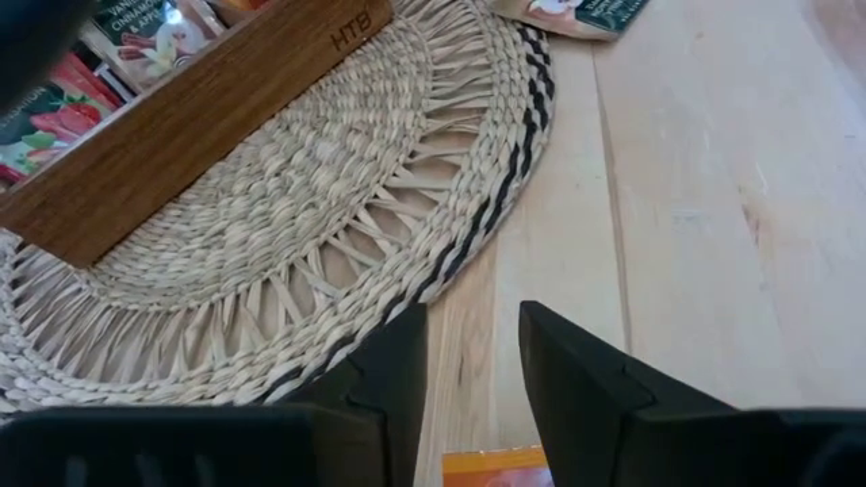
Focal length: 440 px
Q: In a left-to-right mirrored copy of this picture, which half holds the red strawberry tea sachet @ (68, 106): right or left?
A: Right
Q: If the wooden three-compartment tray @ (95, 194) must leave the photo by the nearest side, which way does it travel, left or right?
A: Left
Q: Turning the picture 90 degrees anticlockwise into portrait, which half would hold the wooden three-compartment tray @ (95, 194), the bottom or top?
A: Bottom
